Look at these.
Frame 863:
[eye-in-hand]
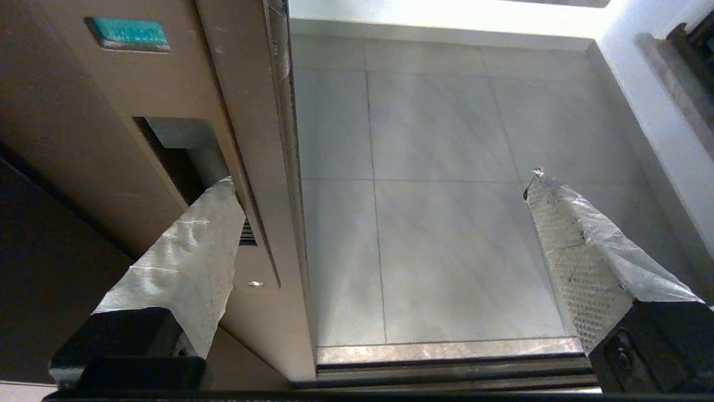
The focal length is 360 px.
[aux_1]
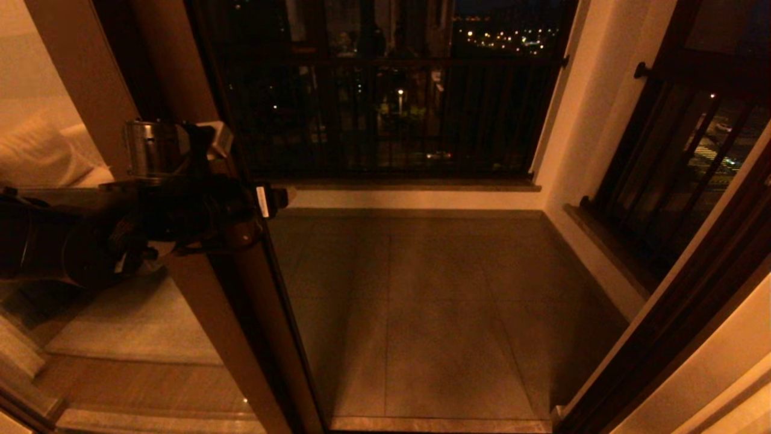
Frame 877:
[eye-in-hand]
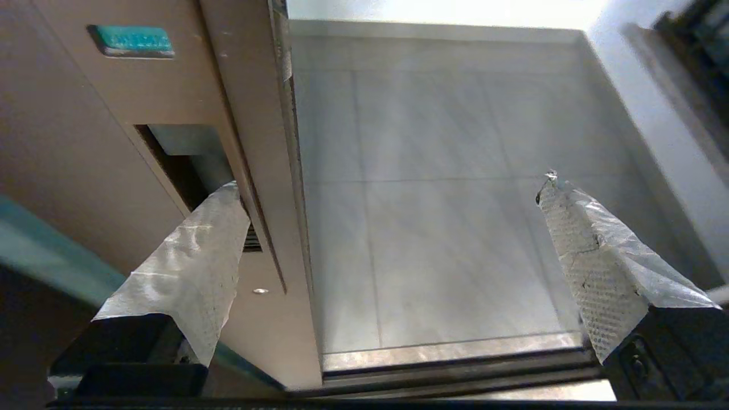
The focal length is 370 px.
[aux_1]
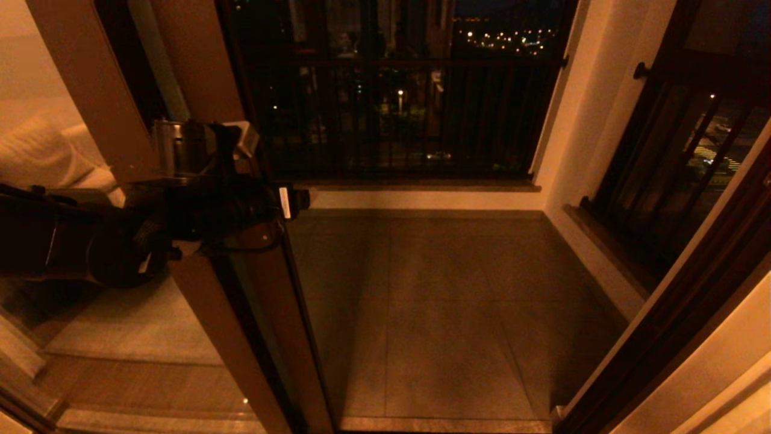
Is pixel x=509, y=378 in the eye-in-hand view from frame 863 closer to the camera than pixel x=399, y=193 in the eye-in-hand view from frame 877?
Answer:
yes
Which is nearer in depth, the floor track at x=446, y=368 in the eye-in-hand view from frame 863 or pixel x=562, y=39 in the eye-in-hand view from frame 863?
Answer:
the floor track at x=446, y=368 in the eye-in-hand view from frame 863
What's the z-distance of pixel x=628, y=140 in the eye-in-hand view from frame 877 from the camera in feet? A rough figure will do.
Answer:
~5 ft
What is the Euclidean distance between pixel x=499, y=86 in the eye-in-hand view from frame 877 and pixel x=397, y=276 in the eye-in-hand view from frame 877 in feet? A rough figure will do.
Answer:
~3 ft
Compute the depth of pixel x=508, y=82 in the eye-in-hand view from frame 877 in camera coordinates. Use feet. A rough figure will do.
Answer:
~6 ft
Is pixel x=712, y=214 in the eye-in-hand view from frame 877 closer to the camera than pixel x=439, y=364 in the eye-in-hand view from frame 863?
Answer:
no
